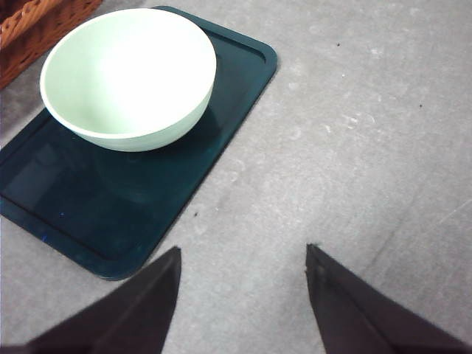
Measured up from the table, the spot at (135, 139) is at 2 inches.
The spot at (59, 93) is 2 inches above the table.
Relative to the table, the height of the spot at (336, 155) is 0 inches.
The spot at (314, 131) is 0 inches above the table.
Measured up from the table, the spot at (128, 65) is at 1 inch.
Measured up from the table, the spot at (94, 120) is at 1 inch.
